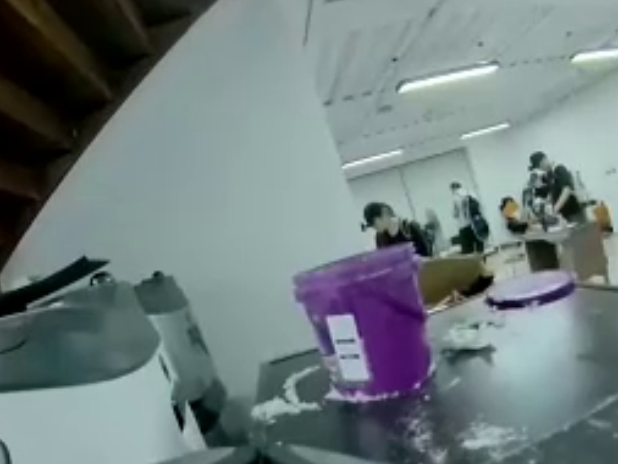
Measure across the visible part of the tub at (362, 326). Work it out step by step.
Actual size ≈ 13.3 cm
Opposite edges: (316, 335), (426, 316)
Apparent size = √((426 - 316)² + (335 - 316)²) = 112 px
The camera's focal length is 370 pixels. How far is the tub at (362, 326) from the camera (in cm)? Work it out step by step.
Distance = focal length · actual size / apparent size = 370 · 13.3 / 112 = 43.9 cm
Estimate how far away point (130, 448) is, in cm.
38.9
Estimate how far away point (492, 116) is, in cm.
372.7
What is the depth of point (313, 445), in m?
0.348
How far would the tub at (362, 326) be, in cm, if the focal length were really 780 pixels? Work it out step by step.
Distance = focal length · actual size / apparent size = 780 · 13.3 / 112 = 92.6 cm
